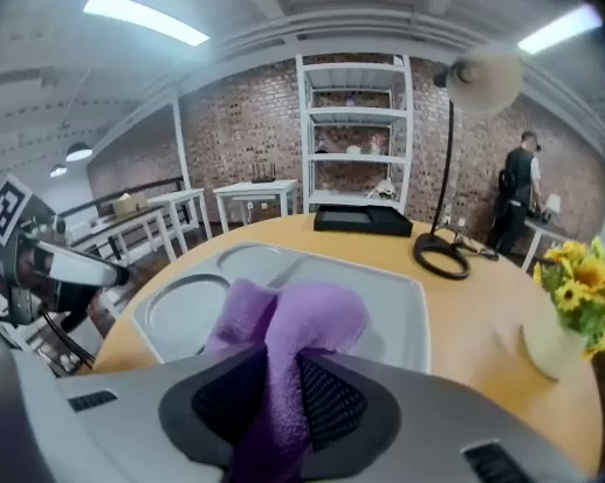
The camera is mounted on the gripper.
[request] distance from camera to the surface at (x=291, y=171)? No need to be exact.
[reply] 236 centimetres from the camera.
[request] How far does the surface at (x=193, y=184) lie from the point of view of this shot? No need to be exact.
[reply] It's roughly 277 centimetres from the lens.
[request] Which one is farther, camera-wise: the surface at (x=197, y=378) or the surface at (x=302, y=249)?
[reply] It's the surface at (x=302, y=249).
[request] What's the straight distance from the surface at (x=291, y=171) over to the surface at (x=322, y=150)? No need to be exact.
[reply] Estimated: 79 centimetres.
